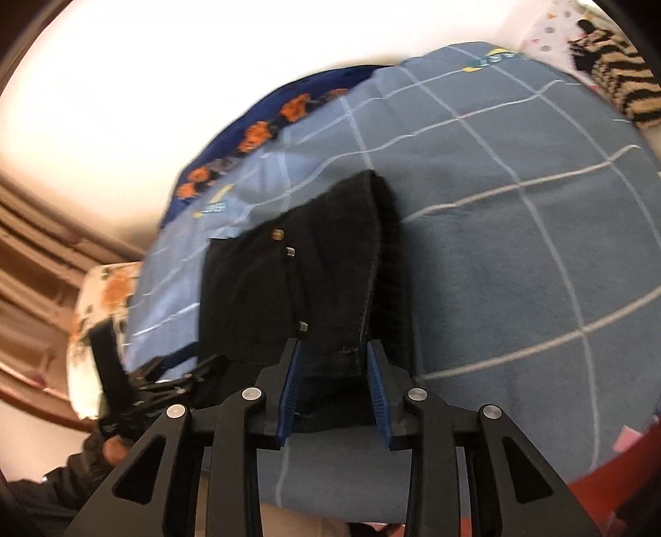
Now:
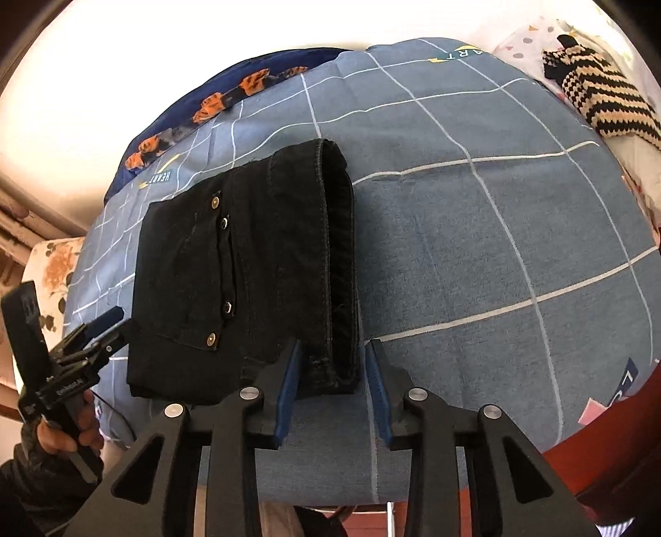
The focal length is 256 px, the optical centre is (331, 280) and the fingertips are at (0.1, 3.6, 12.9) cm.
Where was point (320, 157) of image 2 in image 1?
[370, 193]
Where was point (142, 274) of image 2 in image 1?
[207, 303]
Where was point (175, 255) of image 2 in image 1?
[240, 285]
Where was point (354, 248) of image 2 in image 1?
[412, 286]
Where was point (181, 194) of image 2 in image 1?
[244, 232]
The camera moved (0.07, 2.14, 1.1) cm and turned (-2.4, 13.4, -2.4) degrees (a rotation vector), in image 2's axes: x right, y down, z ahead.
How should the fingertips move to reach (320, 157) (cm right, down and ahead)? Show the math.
In image 1: (370, 193)
Lens distortion: too large to triangulate
Estimated depth ≈ 17.2 cm
Right of the camera ≈ -0.8 cm
Down from the camera ≈ -9.0 cm
From the fingertips = (right, down, depth) - fingertips = (-0.8, -9.0, 17.2) - (0.1, 3.6, 12.9) = (-0.9, -12.6, 4.3) cm
Is that point where the fingertips would close? no
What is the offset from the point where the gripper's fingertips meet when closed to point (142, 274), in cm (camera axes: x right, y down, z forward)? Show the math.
In image 1: (207, 303)
Lens distortion: too large to triangulate
Estimated depth ≈ 22.9 cm
Right of the camera ≈ -21.2 cm
Down from the camera ≈ -0.6 cm
From the fingertips = (right, down, depth) - fingertips = (-21.2, -0.6, 22.9) - (0.1, 3.6, 12.9) = (-21.3, -4.2, 10.0) cm
Is that point where the fingertips would close? no
